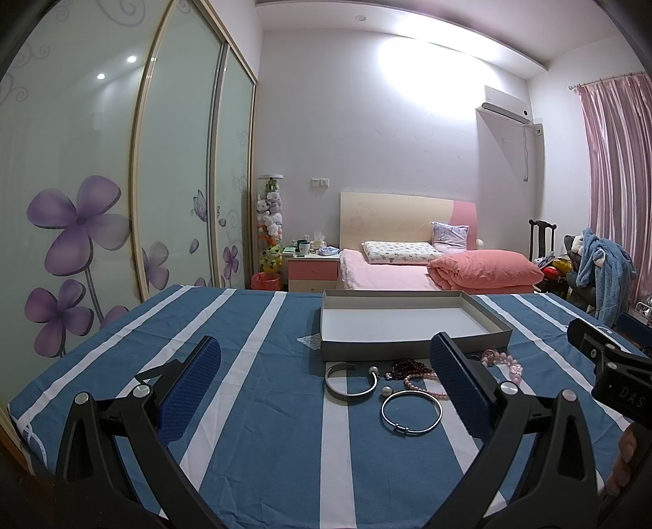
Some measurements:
**Would you say pixel (285, 180) sits under 1 m away from the camera?**
no

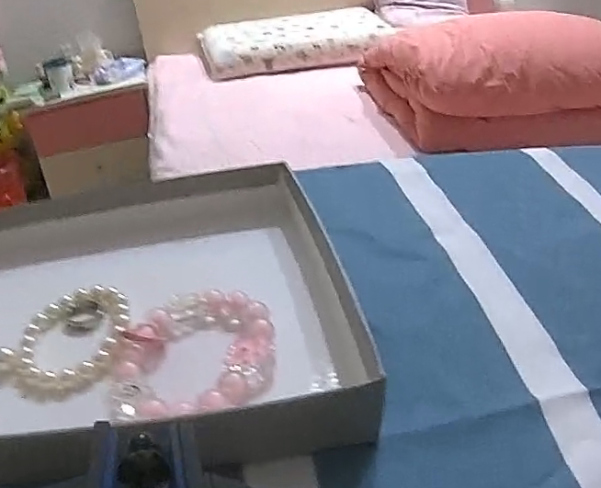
**Would you say pixel (230, 8) sits under 4 m away from the camera?**
yes

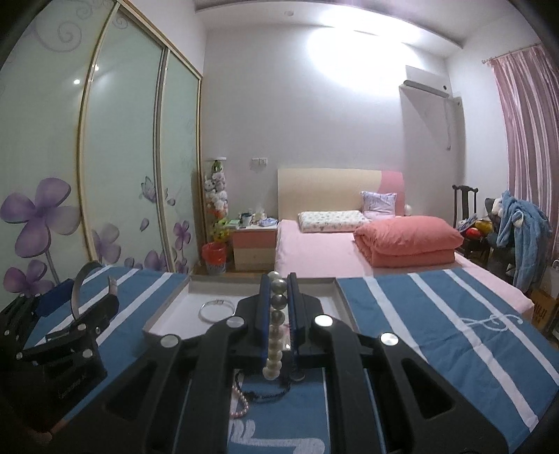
**Would you say pixel (137, 112) sits under 2 m away from the camera?**
yes

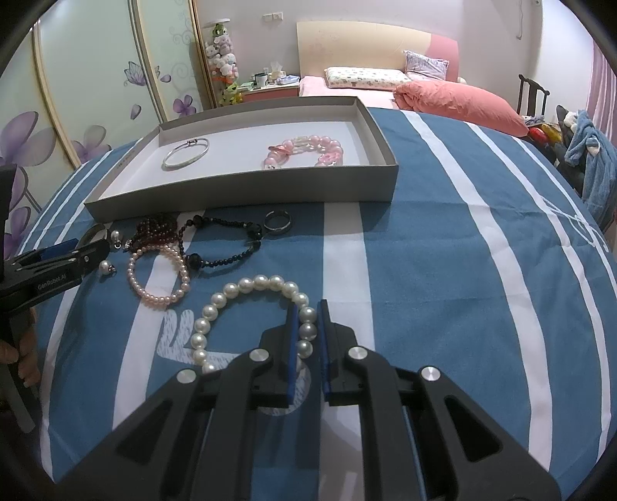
**Would you say pixel (415, 234) sits under 0.4 m away from the camera?**
yes

